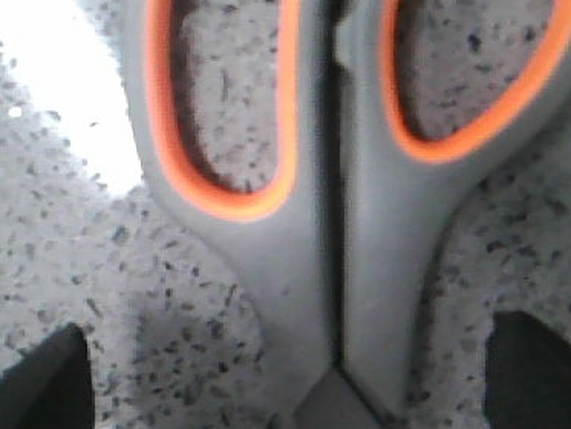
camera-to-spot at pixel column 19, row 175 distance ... 13.7 centimeters
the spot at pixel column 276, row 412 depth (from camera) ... 14.6 centimeters
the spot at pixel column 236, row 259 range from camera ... 12.9 centimeters
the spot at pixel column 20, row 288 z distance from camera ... 14.2 centimeters
